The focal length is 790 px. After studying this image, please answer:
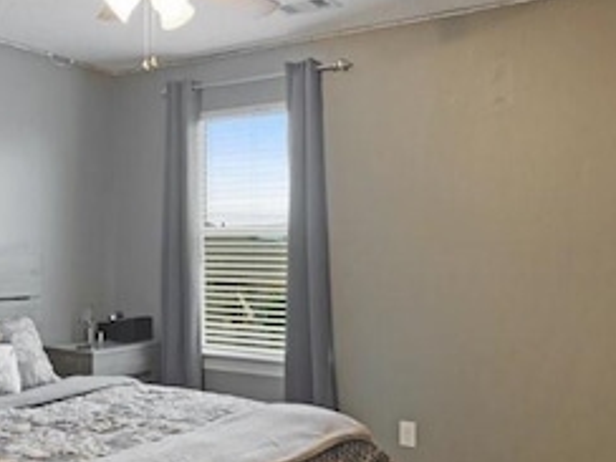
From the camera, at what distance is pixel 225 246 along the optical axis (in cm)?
496

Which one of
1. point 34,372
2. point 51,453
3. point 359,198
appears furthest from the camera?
point 359,198

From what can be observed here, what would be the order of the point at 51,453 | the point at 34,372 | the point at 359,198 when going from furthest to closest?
1. the point at 359,198
2. the point at 34,372
3. the point at 51,453

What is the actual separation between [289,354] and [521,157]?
63.4 inches

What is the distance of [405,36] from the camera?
443 cm

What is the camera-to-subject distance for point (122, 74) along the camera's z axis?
531cm

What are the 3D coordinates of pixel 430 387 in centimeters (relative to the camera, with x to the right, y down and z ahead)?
(61, 82, 431)

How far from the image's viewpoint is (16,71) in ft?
15.1

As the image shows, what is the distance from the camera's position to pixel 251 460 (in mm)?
2558

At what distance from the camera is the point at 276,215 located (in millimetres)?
4821

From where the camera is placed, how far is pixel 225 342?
494cm

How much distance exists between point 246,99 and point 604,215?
2096 mm

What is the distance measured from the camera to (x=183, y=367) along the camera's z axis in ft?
16.0

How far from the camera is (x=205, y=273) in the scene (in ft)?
16.4

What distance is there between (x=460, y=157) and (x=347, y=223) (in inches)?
27.9

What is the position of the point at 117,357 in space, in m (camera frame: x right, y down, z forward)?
(-1.16, 0.77, 4.69)

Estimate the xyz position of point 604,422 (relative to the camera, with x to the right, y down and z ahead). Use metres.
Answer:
(1.33, 0.89, 3.93)

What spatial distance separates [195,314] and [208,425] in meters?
1.98

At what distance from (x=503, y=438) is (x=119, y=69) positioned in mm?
3268

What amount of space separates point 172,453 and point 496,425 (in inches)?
84.6

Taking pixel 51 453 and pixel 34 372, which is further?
pixel 34 372

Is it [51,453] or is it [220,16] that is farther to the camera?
[220,16]

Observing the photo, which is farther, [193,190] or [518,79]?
[193,190]
